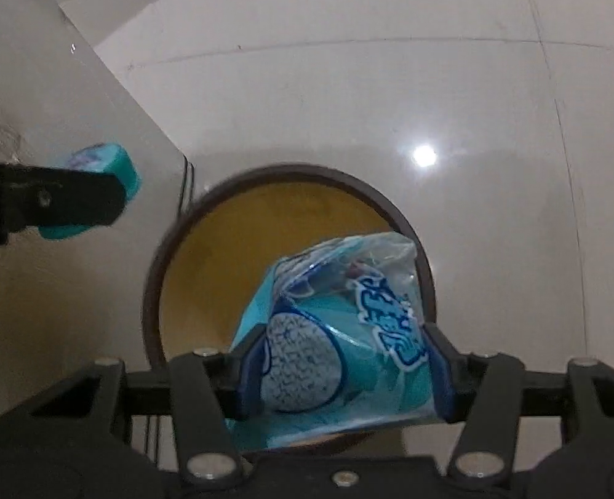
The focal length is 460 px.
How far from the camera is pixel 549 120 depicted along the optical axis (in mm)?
616

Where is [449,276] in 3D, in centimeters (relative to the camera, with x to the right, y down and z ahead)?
(18.8, 3.7, 58.7)

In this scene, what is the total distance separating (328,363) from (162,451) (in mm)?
587

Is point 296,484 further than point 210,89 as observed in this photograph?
No

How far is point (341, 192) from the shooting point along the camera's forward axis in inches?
15.45

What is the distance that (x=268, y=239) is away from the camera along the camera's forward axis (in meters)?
0.485

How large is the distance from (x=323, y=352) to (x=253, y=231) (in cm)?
35.4

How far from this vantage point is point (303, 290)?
12.5 cm

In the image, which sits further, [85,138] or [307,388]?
[85,138]

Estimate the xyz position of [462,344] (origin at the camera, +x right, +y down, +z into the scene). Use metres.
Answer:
(0.198, 0.125, 0.559)

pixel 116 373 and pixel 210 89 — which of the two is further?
pixel 210 89

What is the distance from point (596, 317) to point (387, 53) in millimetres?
529

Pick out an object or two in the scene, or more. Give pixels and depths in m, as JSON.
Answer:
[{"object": "floor", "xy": [402, 10], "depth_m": 0.734}, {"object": "round brown trash bin", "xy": [192, 219], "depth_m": 0.401}, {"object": "blue snack wrapper", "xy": [340, 336], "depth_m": 0.117}]

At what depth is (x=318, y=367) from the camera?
0.116 metres

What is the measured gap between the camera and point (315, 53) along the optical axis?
0.740 metres

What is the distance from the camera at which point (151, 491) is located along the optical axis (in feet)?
0.171

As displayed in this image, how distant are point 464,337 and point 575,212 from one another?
0.243 m

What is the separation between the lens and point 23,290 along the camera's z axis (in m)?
0.352
